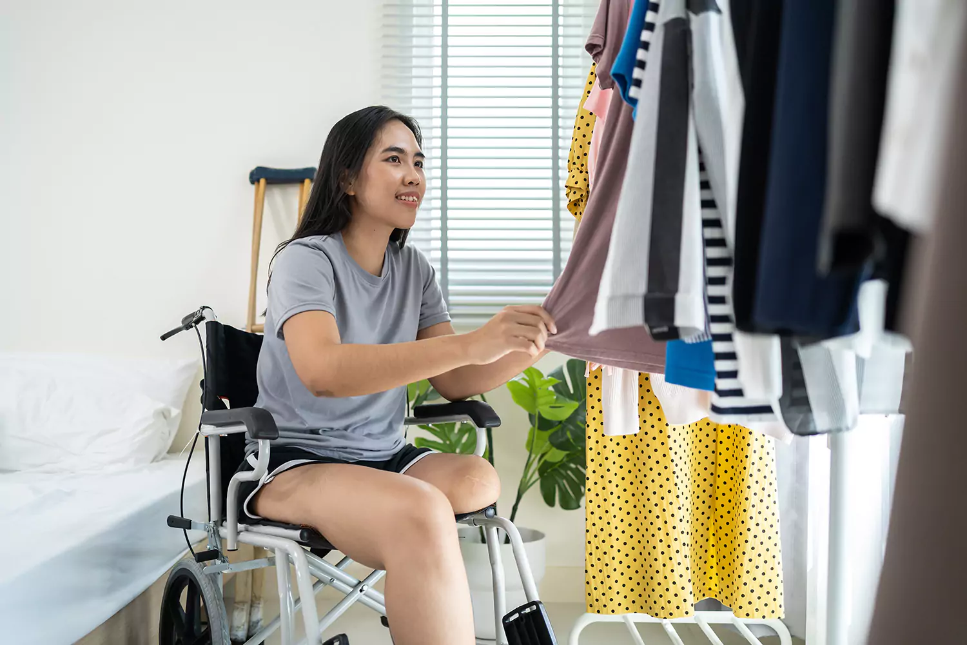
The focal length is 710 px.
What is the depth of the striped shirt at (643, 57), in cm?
79.3
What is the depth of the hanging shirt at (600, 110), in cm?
138.5
